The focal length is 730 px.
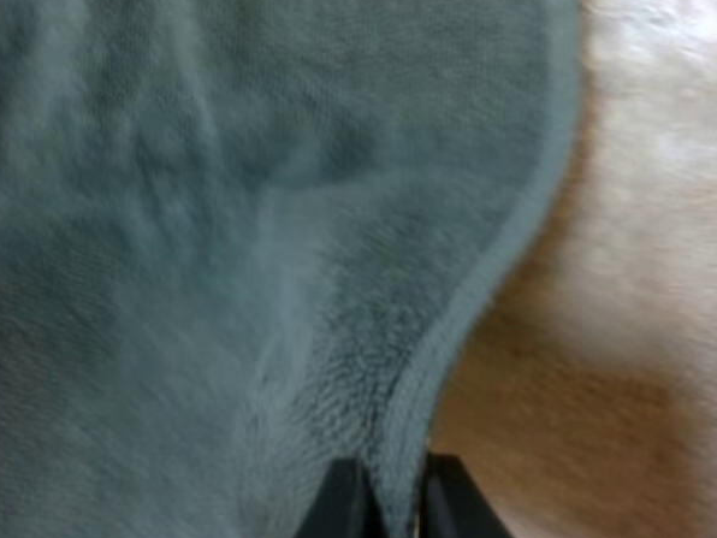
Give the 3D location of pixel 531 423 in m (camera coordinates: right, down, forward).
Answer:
(0.052, 0.046, 0.219)

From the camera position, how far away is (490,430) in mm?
223

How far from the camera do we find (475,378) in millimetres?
216

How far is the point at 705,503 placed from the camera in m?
0.203

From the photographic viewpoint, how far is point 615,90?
152 mm

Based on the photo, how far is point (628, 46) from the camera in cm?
15.2

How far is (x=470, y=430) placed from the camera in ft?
0.732

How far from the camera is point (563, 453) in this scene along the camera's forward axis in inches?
8.50

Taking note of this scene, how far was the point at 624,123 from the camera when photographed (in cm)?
15.1

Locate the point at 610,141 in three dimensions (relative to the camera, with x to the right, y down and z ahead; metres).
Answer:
(0.052, -0.026, 0.152)

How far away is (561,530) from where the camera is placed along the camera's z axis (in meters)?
0.215
